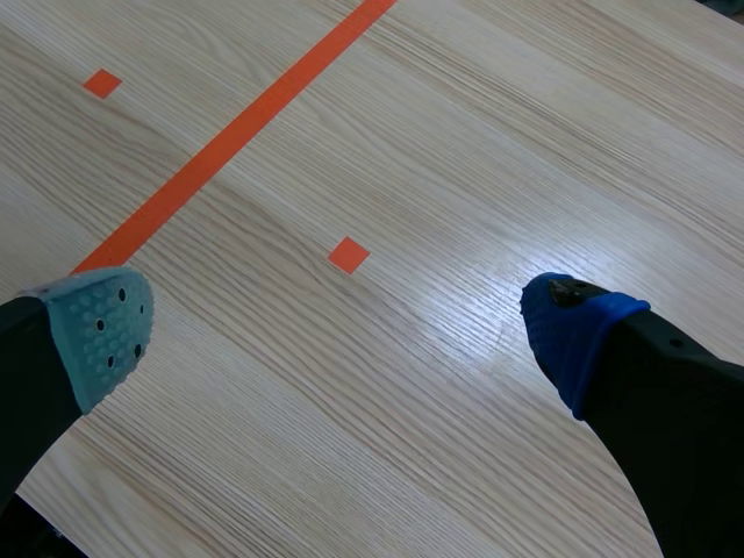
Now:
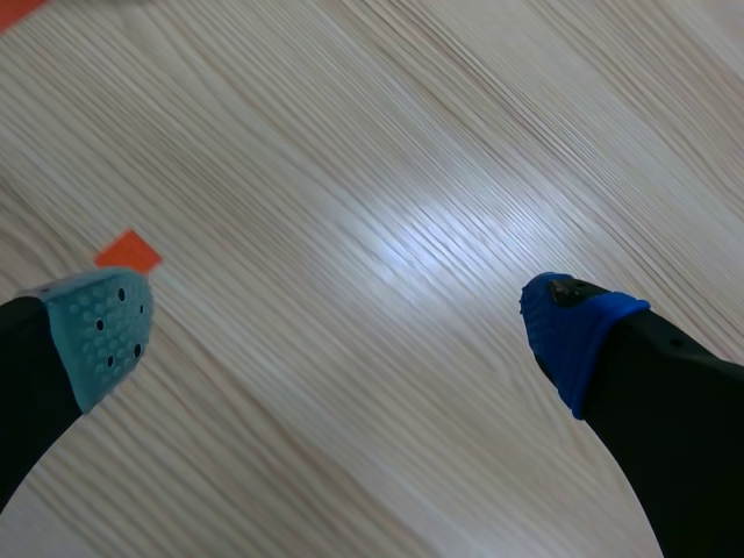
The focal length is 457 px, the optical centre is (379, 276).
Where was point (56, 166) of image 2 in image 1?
[296, 204]
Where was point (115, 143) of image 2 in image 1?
[328, 186]
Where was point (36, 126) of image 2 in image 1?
[281, 182]
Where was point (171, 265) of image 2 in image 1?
[375, 256]
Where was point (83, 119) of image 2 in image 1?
[306, 175]
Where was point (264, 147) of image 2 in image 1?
[418, 177]
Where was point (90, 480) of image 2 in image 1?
[349, 398]
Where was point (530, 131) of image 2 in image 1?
[590, 144]
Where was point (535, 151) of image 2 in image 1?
[597, 156]
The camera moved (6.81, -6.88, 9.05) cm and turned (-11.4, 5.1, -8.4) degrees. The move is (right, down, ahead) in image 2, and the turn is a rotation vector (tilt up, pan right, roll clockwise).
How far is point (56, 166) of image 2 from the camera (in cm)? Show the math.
In image 1: (296, 204)
Lens distortion: small
Without the rotation = (296, 204) rotated by (11.4, -5.1, 8.4) degrees = (267, 88)
Disparity in x = 267 − 56 = 211 px
Pixels from centre = 267 − 379 = -112 px
Depth = (focal length × move right − pixels from centre × move ahead) ÷ disparity = (457 × 6.81 − (-112) × 9.05) ÷ 211 = (3112.17 − (-1013.6)) ÷ 211 = 4125.77 ÷ 211 = 19.6 cm
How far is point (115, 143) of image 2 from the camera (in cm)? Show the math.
In image 1: (328, 186)
Lens distortion: small
Without the rotation = (328, 186) rotated by (11.4, -5.1, 8.4) degrees = (304, 74)
Disparity in x = 304 − 115 = 189 px
Pixels from centre = 304 − 379 = -75 px
Depth = (focal length × move right − pixels from centre × move ahead) ÷ disparity = (457 × 6.81 − (-75) × 9.05) ÷ 189 = (3112.17 − (-678.75)) ÷ 189 = 3790.92 ÷ 189 = 20.1 cm
